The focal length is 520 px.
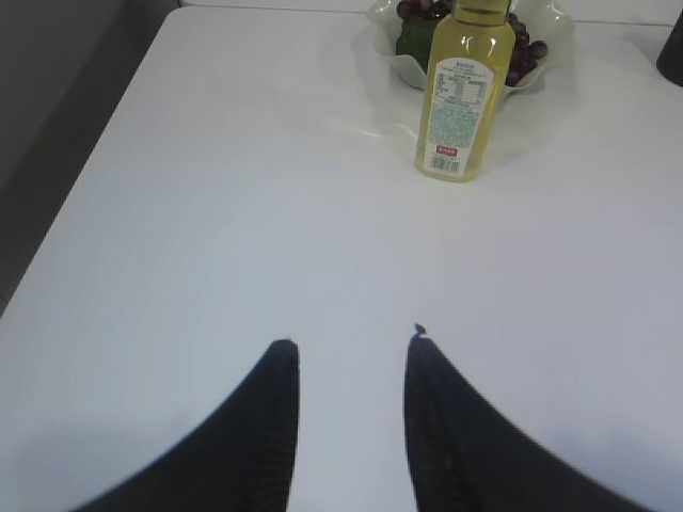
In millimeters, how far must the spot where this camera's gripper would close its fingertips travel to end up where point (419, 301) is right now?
293

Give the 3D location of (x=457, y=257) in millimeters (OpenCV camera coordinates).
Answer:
(95, 16, 433)

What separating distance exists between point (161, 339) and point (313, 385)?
119 mm

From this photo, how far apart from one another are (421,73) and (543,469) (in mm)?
504

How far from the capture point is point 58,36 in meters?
1.022

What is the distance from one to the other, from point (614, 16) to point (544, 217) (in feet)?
1.224

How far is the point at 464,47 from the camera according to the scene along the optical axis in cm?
38.7

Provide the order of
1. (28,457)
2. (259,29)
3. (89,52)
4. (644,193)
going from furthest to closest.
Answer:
(89,52) → (259,29) → (644,193) → (28,457)

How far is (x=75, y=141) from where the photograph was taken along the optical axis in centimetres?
110.5

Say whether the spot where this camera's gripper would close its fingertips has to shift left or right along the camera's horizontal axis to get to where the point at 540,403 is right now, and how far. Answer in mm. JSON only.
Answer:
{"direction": "right", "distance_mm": 132}

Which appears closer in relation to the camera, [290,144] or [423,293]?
[423,293]

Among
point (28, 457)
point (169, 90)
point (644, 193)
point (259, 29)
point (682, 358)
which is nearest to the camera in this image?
point (28, 457)

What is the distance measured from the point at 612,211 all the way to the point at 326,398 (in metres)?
0.300

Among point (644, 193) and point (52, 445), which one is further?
point (644, 193)

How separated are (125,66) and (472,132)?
3.758ft

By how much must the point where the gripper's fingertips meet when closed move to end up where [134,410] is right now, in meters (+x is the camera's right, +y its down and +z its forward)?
(-0.142, 0.084, 0.236)

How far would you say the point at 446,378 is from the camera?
9.8 cm

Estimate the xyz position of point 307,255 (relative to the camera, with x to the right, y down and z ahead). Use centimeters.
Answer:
(-2.8, 1.5, 43.6)

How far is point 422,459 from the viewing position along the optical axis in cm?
10.0

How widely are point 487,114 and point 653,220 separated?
0.580 ft

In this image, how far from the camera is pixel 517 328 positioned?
392mm

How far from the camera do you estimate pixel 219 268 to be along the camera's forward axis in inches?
16.87

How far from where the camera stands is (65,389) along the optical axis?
0.365m

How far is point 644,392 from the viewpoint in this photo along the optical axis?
0.361 m

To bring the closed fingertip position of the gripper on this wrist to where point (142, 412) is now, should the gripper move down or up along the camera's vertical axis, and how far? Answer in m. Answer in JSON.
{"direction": "down", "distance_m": 0.086}

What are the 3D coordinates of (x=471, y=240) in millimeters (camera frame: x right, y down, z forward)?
(109, 2, 444)

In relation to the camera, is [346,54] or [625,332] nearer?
[625,332]
